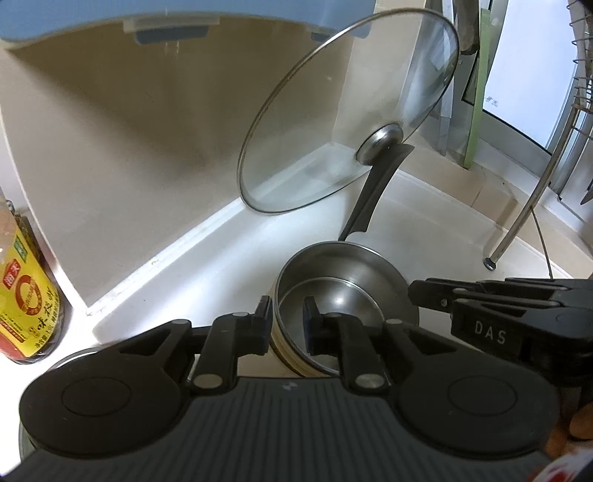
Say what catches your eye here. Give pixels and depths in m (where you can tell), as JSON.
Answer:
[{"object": "nested steel bowls", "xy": [345, 297], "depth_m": 0.225}, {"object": "glass lid", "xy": [348, 119]}]

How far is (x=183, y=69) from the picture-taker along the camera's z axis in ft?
0.547

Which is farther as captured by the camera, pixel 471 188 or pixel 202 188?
pixel 471 188

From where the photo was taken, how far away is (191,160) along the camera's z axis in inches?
8.96

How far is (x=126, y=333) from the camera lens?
0.222 metres

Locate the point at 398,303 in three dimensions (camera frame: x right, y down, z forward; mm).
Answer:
(86, 54, 200)

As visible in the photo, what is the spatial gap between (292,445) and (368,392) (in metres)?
0.024

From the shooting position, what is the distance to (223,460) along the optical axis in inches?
1.41

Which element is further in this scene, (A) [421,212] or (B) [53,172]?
(A) [421,212]

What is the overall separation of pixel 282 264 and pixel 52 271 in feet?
0.898

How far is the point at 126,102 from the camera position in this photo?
0.473 ft

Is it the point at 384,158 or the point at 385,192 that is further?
the point at 385,192

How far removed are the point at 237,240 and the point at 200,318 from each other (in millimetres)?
112

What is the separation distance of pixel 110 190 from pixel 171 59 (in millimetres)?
103

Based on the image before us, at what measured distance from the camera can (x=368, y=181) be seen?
1.055ft

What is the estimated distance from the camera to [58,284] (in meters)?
0.219

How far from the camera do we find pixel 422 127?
46.0 centimetres

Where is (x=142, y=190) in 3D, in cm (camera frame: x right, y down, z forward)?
(-11.5, -3.5, 19.5)
